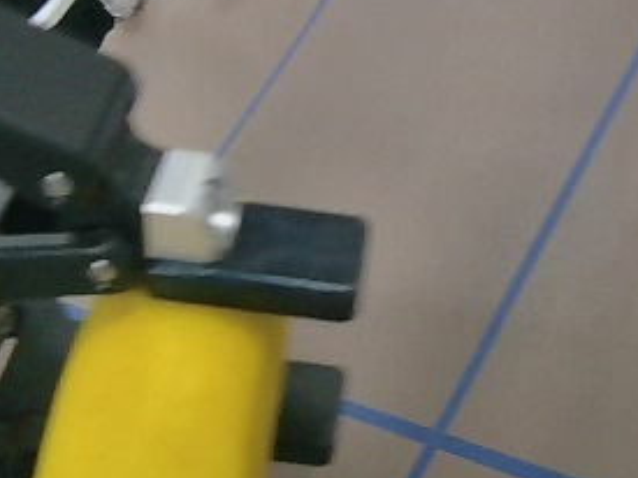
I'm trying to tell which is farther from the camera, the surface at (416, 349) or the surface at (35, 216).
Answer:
The surface at (416, 349)
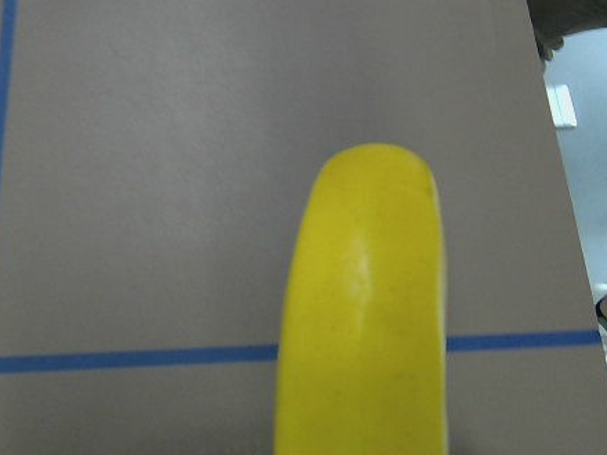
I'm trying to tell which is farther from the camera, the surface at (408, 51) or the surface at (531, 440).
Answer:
The surface at (408, 51)
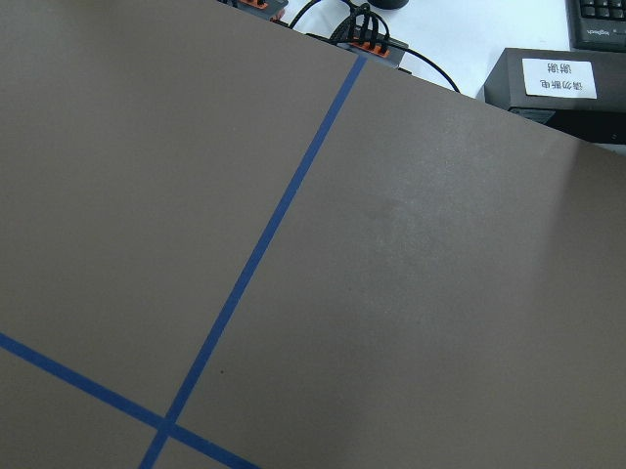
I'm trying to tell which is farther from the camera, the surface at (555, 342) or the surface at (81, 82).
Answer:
The surface at (81, 82)
